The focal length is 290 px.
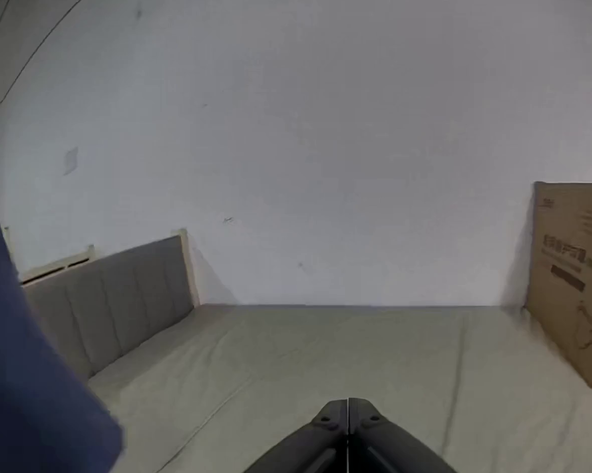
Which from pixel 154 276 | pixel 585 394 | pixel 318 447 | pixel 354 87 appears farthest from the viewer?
pixel 154 276

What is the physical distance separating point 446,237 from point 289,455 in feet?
3.474

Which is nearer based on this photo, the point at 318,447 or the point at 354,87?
the point at 318,447

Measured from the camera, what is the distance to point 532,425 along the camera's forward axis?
33.1 centimetres

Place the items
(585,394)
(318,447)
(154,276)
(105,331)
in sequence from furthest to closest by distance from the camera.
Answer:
(154,276), (105,331), (585,394), (318,447)

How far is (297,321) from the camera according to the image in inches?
40.60

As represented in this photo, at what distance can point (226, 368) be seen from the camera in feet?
2.462

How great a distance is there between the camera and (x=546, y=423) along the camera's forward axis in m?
0.319

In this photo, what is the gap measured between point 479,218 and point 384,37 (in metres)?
0.797

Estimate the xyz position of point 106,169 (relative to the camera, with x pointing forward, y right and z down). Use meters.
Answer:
(1.535, -1.181, -0.455)

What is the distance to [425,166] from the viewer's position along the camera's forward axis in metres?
0.956

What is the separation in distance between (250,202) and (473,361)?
1017mm

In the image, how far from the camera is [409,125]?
0.953 metres

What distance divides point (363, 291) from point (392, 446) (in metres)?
1.081

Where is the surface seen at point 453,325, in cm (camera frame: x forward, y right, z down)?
(81.4, 52.2, 28.8)

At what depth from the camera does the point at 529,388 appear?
0.432 metres

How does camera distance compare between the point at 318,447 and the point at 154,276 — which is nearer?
the point at 318,447

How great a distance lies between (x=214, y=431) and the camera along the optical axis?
1.627 feet

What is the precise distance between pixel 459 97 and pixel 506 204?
0.438 metres

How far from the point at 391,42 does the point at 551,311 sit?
113.3 centimetres

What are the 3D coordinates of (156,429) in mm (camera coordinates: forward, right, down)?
(508, -341, 414)

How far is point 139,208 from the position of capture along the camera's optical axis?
1.463 m
